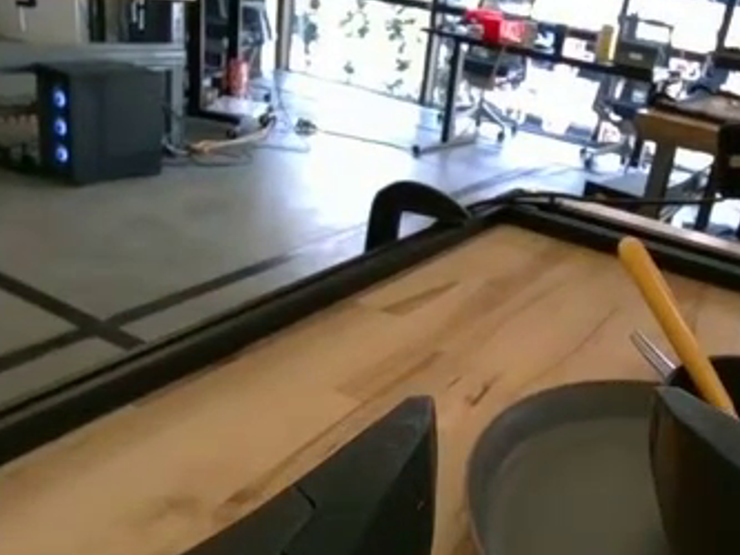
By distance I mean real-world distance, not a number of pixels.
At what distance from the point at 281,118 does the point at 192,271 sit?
2347mm

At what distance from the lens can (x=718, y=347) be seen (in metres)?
0.56

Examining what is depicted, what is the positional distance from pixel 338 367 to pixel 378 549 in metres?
0.40

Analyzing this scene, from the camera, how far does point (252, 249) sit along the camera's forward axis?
119.79 inches

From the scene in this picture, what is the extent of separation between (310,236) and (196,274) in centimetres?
62.7

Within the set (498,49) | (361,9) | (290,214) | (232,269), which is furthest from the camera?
(361,9)

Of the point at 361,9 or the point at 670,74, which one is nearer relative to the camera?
the point at 670,74

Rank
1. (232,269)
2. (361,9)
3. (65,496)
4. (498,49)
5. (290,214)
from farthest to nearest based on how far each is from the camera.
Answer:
1. (361,9)
2. (498,49)
3. (290,214)
4. (232,269)
5. (65,496)

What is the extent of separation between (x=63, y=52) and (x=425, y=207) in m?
3.15

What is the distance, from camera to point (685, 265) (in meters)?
0.71

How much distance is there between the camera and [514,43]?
4146mm

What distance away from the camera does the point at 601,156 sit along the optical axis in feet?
13.35

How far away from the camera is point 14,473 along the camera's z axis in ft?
1.16

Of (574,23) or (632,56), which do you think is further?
(574,23)

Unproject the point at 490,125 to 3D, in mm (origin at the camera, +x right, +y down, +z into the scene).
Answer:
(770, -964, 4530)

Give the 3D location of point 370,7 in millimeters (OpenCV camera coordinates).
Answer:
(18, -1760, 4786)

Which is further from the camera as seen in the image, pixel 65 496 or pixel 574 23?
pixel 574 23

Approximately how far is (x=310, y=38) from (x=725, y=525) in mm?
5273

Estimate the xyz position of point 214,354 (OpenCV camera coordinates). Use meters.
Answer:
(-0.094, 0.048, 0.463)

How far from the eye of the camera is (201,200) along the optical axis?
3.52 meters

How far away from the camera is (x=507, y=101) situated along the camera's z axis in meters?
4.43

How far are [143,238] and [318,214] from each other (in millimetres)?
821

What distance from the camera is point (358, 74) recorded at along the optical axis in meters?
4.96
